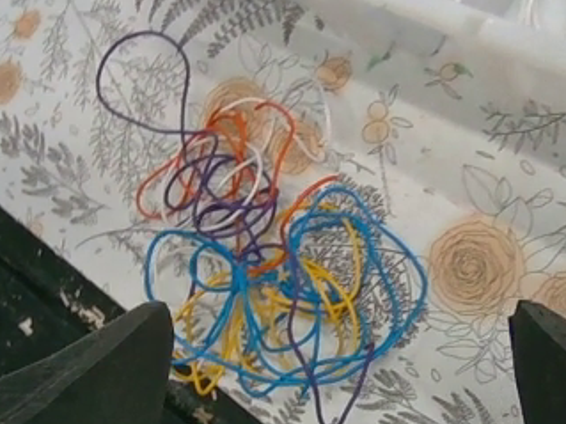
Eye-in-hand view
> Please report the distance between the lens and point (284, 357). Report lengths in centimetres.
~31.5 cm
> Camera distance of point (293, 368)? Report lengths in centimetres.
~31.2 cm
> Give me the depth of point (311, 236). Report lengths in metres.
~0.322 m
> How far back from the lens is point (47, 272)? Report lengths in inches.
~16.0 in
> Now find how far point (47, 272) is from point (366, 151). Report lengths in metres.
~0.202 m
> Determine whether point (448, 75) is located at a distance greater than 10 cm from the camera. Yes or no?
yes
